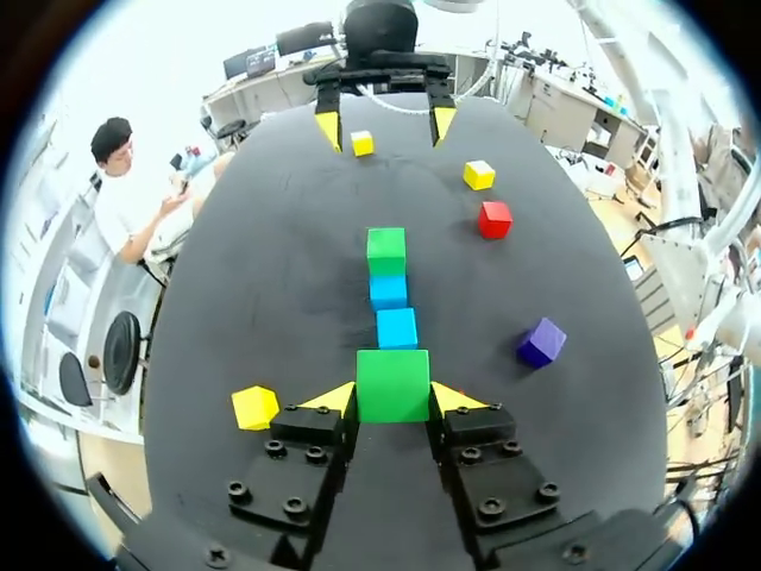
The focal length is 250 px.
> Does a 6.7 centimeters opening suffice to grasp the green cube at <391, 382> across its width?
yes
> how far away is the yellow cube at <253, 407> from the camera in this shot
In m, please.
0.17 meters
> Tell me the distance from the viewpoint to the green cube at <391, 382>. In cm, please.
10 centimeters
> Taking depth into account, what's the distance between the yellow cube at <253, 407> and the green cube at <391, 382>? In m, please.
0.14 meters
